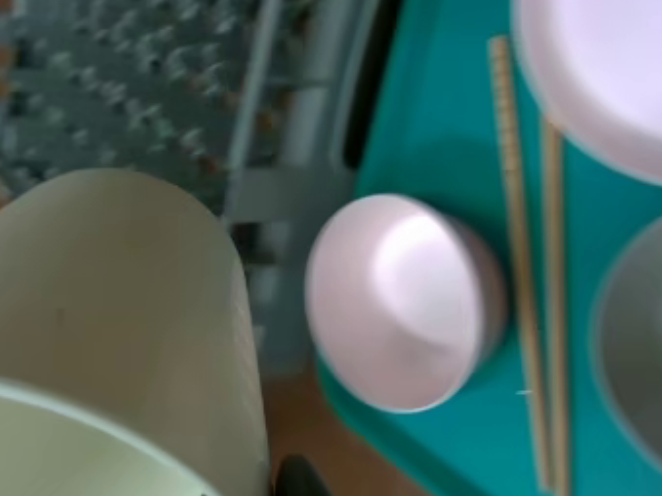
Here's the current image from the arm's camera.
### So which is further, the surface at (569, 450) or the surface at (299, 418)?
My answer is the surface at (299, 418).

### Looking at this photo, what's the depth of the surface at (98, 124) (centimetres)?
Estimated at 61.6 cm.

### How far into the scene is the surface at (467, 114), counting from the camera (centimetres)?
Depth: 36.4 cm.

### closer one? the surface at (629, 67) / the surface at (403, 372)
Looks like the surface at (629, 67).

